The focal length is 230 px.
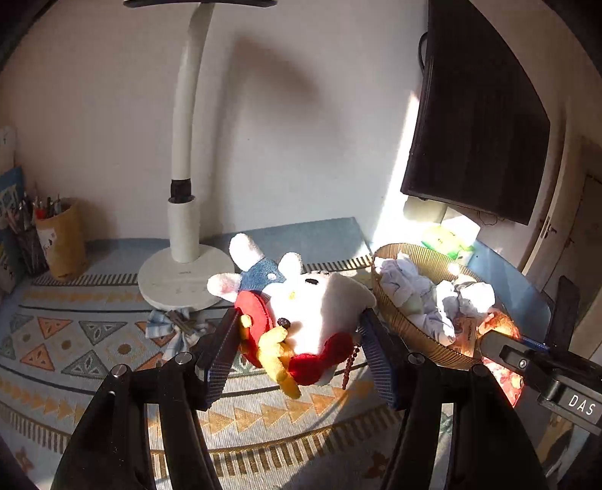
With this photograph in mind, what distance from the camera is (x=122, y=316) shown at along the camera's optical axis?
0.764ft

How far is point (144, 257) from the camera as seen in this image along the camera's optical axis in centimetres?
34.3

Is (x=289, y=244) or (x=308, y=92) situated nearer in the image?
(x=308, y=92)

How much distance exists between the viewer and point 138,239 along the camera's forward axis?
0.360 m

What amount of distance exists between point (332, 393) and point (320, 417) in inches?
1.28

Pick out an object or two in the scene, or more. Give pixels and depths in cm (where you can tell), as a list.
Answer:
- basket (397, 315): 22.7 cm
- pouch (502, 329)
- white desk lamp (183, 211): 29.6 cm
- dark monitor (476, 124): 33.8 cm
- white plush rabbit (316, 302): 9.7 cm
- small checked cloth bow (176, 329): 23.4 cm

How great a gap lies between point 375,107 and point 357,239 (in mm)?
274

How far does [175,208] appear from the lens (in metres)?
0.289

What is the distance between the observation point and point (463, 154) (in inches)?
14.52

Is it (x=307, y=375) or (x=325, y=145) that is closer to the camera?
(x=307, y=375)

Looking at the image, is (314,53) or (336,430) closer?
(336,430)

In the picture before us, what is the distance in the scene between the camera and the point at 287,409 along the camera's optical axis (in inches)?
7.38

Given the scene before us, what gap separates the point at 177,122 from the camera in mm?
240

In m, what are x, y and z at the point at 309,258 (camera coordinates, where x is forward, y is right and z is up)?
(0.429, 0.016, -0.025)

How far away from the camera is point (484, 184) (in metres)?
0.438

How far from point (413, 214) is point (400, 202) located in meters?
0.068

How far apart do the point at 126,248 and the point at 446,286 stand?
541mm

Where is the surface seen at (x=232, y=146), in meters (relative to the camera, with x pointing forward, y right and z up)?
(0.347, -0.111, 0.161)
